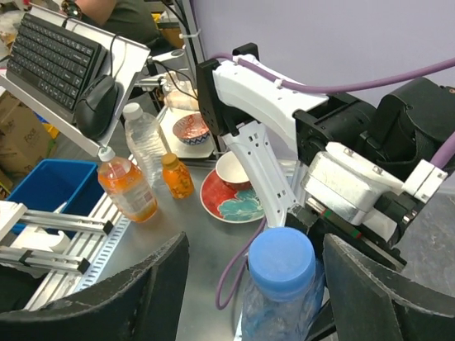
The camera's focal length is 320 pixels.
Give the horizontal offset in the image from the fingertips to the blue cap. Answer: 0.012 m right
Would a move to the left bring the gripper in line with the blue-labelled bottle? (yes/no) Answer: No
